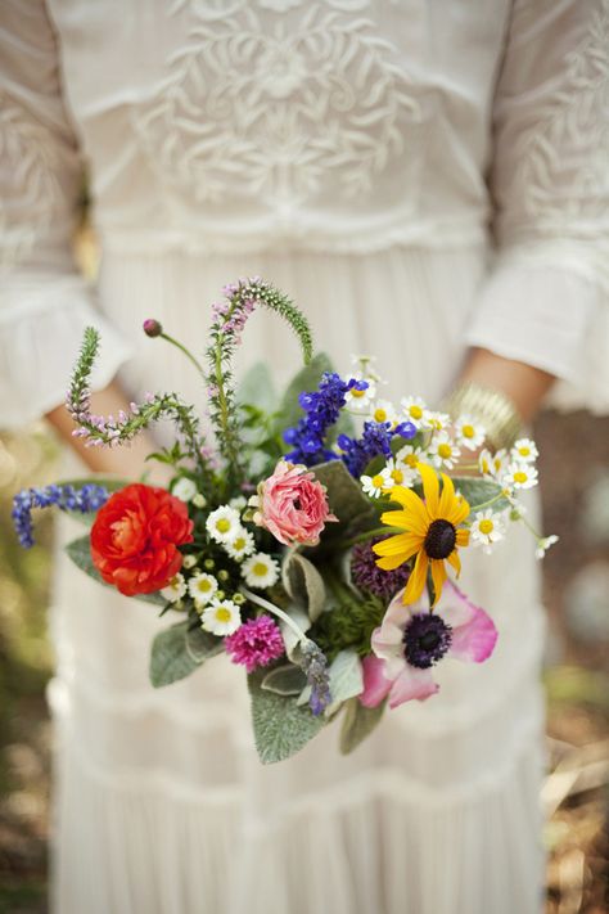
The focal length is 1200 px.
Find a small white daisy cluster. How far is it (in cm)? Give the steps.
Pixel: (216, 580)
Opposite edges: (202, 626), (244, 498)
Span in pixels = sqrt((244 - 202)**2 + (626 - 498)**2) = 135 px
Real span ~ 7.2 cm
Depth = focal length * real span / span in pixels = 1200 * 7.2 / 135 = 64.0 cm
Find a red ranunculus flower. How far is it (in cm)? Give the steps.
Pixel: (140, 539)
Opposite edges: (121, 593), (158, 489)
Span in pixels = sqrt((158 - 121)**2 + (593 - 489)**2) = 110 px
Real span ~ 5.7 cm
Depth = focal length * real span / span in pixels = 1200 * 5.7 / 110 = 62.2 cm
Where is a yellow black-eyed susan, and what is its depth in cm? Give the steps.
Pixel: (425, 532)
Opposite edges: (411, 602), (434, 471)
Span in pixels = sqrt((434 - 411)**2 + (602 - 471)**2) = 133 px
Real span ~ 6.8 cm
Depth = focal length * real span / span in pixels = 1200 * 6.8 / 133 = 61.4 cm
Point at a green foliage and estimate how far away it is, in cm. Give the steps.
Pixel: (279, 723)
Opposite edges: (249, 675), (297, 751)
Span in pixels = sqrt((297 - 249)**2 + (751 - 675)**2) = 90 px
Real span ~ 4.8 cm
Depth = focal length * real span / span in pixels = 1200 * 4.8 / 90 = 64.0 cm
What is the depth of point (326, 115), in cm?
79.8
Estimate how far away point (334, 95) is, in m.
0.79
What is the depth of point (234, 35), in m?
0.78
